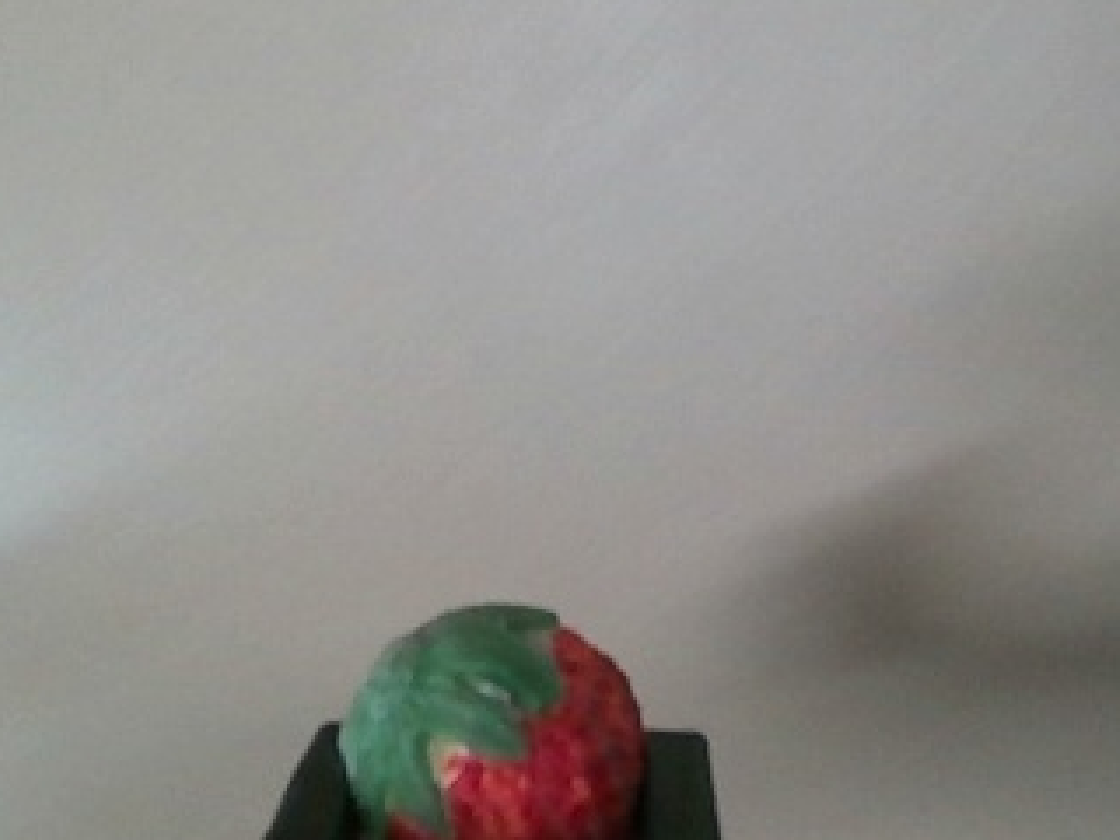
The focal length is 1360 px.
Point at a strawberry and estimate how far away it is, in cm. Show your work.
Position in the image: (495, 733)
Opposite edges: (371, 828), (634, 696)
Size in the image = sqrt((634 - 371)**2 + (828 - 696)**2) = 294 px
Physical size ~ 3.1 cm
Depth = focal length * physical size / size in the image = 1360 * 3.1 / 294 = 14.3 cm
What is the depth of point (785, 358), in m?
0.230
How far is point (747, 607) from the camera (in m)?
0.239
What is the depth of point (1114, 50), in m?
0.204
